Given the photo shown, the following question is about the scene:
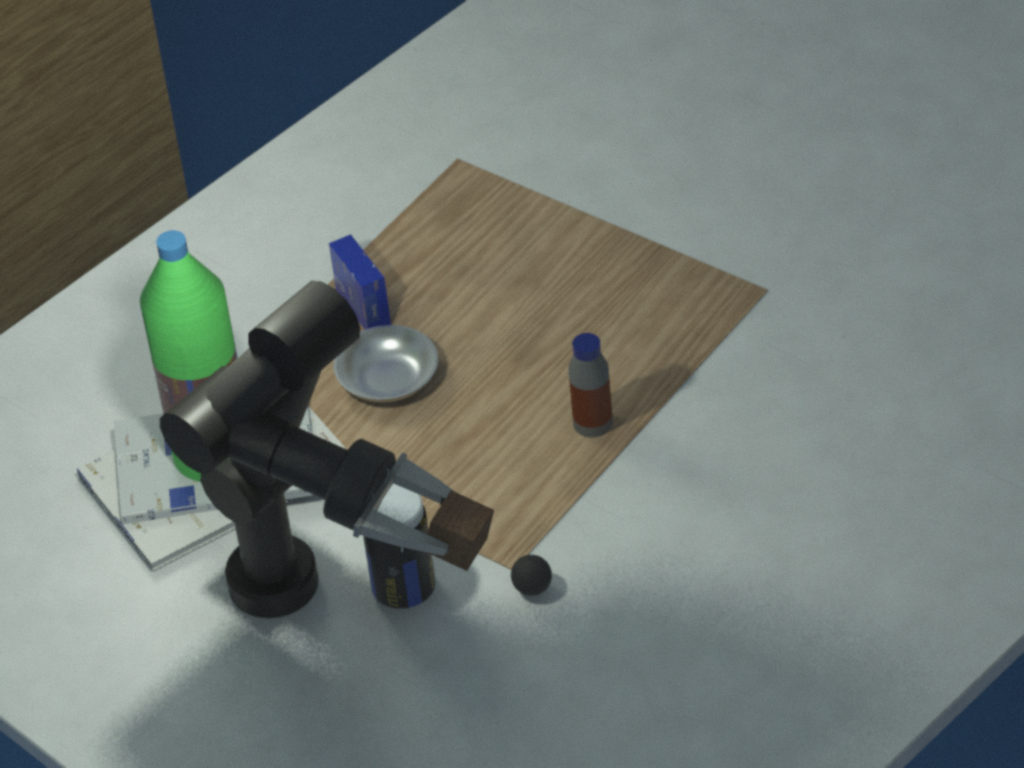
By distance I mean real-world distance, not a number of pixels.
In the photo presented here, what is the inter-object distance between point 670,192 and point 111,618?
2.805ft

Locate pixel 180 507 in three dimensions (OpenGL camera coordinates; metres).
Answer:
(-0.350, -0.131, -3.523)

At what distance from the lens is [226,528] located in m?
3.522

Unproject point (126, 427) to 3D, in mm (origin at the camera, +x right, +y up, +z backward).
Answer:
(-418, -47, -3612)

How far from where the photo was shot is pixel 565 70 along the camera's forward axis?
158.22 inches

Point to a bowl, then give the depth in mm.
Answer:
(387, 363), 3679 mm

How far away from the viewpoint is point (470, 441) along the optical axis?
11.782 feet

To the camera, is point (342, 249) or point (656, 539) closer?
point (656, 539)

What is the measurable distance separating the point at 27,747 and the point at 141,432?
406mm

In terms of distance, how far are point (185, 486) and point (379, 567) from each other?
0.274 meters

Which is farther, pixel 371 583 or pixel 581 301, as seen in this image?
pixel 581 301

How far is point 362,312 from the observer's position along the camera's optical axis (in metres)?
3.703

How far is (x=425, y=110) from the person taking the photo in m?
3.986

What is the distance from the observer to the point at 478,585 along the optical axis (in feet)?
11.313

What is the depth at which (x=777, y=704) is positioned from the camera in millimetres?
3308

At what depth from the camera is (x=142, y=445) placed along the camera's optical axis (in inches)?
141.37

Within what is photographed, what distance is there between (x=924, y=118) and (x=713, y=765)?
0.985m

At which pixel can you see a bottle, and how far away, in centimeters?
(590, 387), 352.7 centimeters
